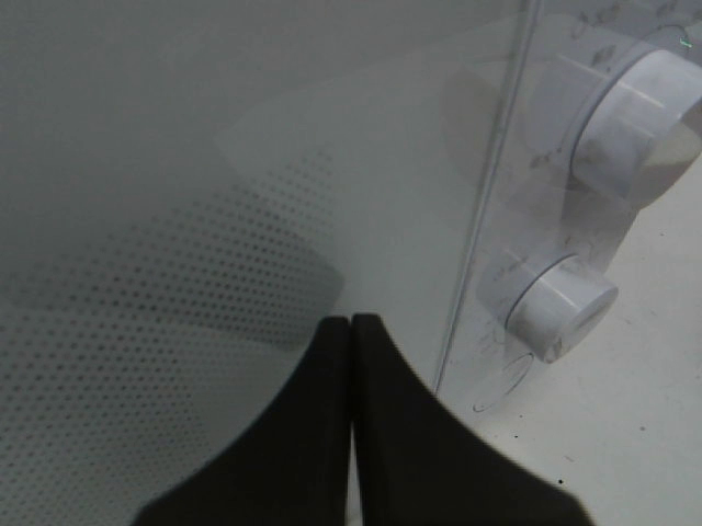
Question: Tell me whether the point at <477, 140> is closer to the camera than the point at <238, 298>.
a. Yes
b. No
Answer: b. No

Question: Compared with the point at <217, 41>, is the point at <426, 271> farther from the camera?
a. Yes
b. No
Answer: a. Yes

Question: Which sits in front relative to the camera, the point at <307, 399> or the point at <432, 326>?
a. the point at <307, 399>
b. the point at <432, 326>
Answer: a. the point at <307, 399>

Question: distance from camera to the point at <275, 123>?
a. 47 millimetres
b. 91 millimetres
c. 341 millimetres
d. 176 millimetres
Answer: b. 91 millimetres

